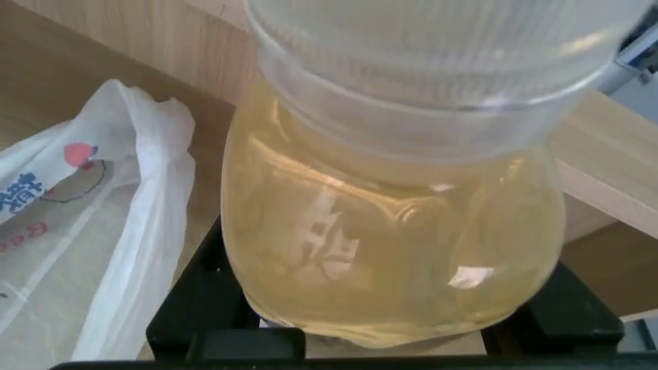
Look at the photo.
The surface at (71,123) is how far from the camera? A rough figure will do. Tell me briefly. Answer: Maybe 360 mm.
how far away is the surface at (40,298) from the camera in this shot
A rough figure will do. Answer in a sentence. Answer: It's roughly 320 mm from the lens.
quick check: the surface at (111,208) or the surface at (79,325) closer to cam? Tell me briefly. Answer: the surface at (79,325)
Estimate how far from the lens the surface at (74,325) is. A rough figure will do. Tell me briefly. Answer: Roughly 318 mm.
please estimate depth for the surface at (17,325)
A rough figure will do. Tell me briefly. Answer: Around 304 mm.
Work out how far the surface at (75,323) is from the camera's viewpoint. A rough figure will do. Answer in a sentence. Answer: The surface at (75,323) sits about 319 mm away.
